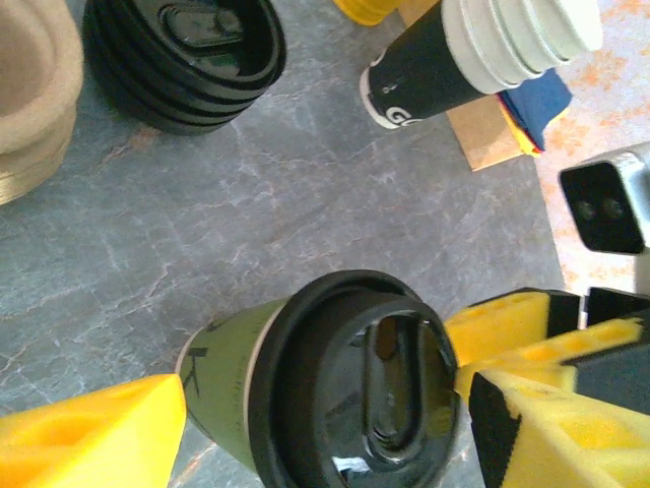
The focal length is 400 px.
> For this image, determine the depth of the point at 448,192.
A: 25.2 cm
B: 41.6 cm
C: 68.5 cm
B
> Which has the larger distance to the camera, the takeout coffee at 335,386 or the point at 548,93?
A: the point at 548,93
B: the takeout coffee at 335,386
A
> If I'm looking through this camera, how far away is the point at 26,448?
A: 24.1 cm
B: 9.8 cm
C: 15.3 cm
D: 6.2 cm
D
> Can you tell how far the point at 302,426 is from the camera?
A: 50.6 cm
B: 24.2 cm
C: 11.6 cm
C
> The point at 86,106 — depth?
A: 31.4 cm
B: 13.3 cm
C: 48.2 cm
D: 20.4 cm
D
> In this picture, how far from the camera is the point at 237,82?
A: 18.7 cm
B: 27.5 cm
A
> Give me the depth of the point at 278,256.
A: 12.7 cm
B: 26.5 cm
B
